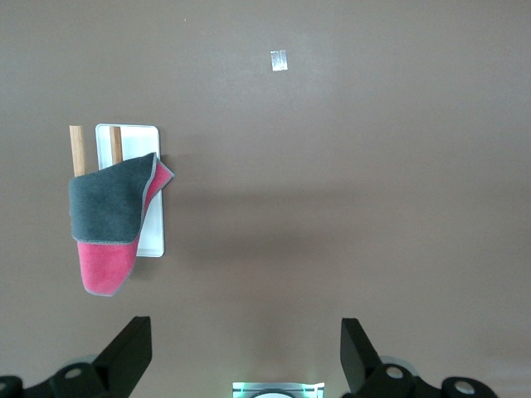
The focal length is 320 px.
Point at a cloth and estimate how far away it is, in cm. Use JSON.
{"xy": [111, 198], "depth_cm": 45.6}
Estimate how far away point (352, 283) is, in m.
0.618
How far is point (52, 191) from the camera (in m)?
0.568
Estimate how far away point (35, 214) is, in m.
0.579
